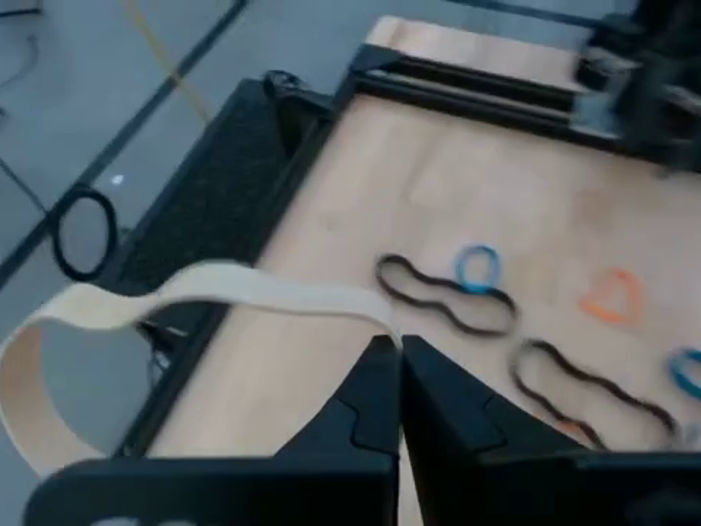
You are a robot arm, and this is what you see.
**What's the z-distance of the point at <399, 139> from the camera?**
58.1 centimeters

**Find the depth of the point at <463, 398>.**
7.3 centimeters

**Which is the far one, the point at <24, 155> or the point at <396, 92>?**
The point at <24, 155>

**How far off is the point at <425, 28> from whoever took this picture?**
67.7 centimeters

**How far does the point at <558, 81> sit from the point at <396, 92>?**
20.9 centimeters

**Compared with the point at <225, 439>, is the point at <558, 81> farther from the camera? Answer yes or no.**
Yes

